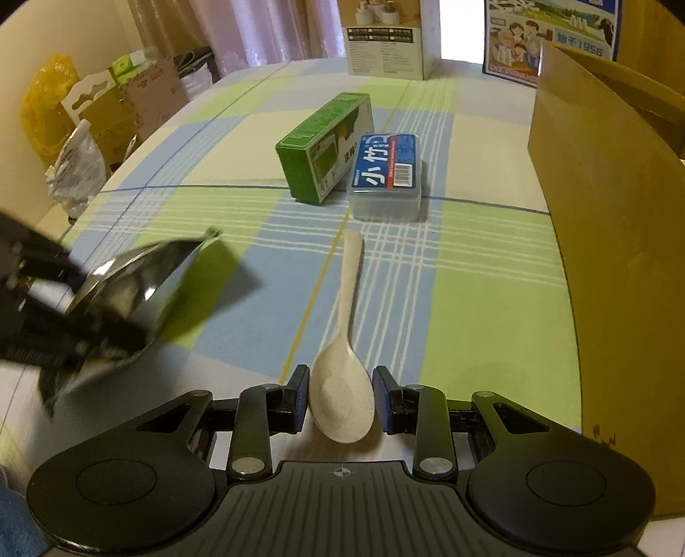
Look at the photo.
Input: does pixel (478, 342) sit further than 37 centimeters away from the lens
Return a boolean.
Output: False
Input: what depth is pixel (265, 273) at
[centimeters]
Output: 23.1 centimeters
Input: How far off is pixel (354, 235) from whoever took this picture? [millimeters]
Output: 239 millimeters
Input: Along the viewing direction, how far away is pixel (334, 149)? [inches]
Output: 9.9 inches
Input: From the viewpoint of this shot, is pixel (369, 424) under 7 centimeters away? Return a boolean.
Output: False
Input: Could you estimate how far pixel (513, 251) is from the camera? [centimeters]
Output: 21.0 centimeters
